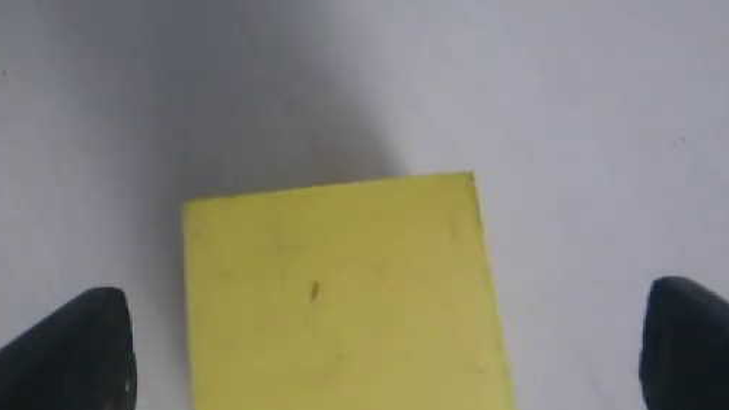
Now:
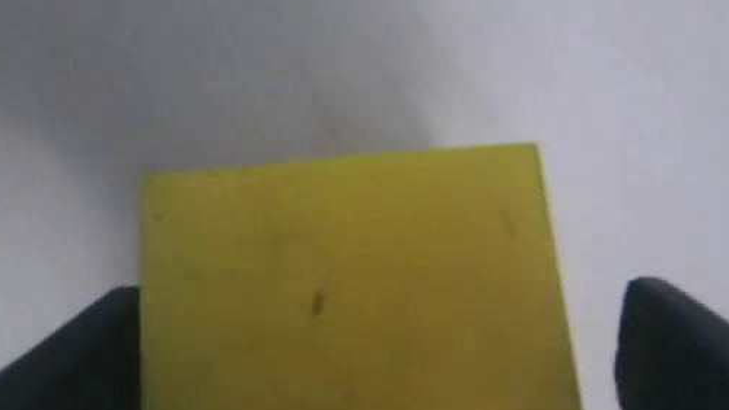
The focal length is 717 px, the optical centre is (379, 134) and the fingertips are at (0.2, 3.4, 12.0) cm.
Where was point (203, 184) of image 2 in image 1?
[227, 209]
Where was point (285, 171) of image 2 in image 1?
[287, 198]
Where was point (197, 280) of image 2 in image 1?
[227, 278]
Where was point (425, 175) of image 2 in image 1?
[389, 198]
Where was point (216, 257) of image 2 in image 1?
[240, 261]
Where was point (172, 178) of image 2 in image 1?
[202, 204]
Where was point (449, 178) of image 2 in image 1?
[407, 200]
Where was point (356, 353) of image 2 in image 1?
[342, 327]
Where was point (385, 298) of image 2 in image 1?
[363, 287]
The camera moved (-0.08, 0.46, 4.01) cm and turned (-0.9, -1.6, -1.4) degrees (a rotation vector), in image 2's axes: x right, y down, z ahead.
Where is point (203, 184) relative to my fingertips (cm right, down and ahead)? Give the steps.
Match in image 1: (227, 209)
Lens distortion: small
Corrected for the turn = (227, 209) rotated by (0.9, 1.6, 1.4) degrees = (246, 194)
Disparity in x = 246 - 203 = 43 px
Pixels from centre = 246 - 379 = -133 px
Depth = (focal length * move right - pixels from centre * move ahead) / disparity = (717 * (-0.08) - (-133) * 4.01) / 43 = (-57.36 - (-533.33)) / 43 = 475.97 / 43 = 11.1 cm
Right of the camera = (x - centre x) * depth / focal length = (203 - 379) * 11.1 / 717 = -2.7 cm
Down from the camera = (y - centre y) * depth / focal length = (184 - 134) * 11.1 / 717 = 0.8 cm
Offset = (right, down, depth) - fingertips = (-2.7, 0.8, 11.1) - (0.2, 3.4, 12.0) = (-2.9, -2.6, -0.9) cm
Between the fingers? no
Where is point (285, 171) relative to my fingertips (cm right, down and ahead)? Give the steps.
Match in image 1: (287, 198)
Lens distortion: small
Corrected for the turn = (287, 198) rotated by (0.9, 1.6, 1.4) degrees = (306, 184)
Disparity in x = 306 - 285 = 21 px
Pixels from centre = 306 - 379 = -73 px
Depth = (focal length * move right - pixels from centre * move ahead) / disparity = (717 * (-0.08) - (-73) * 4.01) / 21 = (-57.36 - (-292.73)) / 21 = 235.37 / 21 = 11.2 cm
Right of the camera = (x - centre x) * depth / focal length = (285 - 379) * 11.2 / 717 = -1.5 cm
Down from the camera = (y - centre y) * depth / focal length = (171 - 134) * 11.2 / 717 = 0.6 cm
Offset = (right, down, depth) - fingertips = (-1.5, 0.6, 11.2) - (0.2, 3.4, 12.0) = (-1.7, -2.8, -0.8) cm
Between the fingers? no
